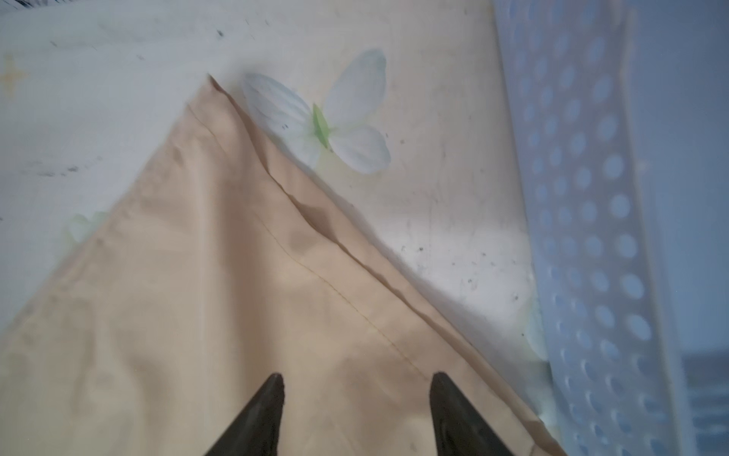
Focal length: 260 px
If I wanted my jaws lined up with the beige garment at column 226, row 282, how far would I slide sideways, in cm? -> 9.0 cm to the left
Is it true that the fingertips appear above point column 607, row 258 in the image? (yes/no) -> No
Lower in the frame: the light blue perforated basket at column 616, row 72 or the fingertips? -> The fingertips
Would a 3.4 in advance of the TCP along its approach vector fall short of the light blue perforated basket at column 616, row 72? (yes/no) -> No
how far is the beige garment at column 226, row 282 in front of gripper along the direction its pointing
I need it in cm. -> Roughly 8.6 cm
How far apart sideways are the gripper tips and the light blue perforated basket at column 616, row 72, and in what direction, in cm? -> 9.4 cm to the right
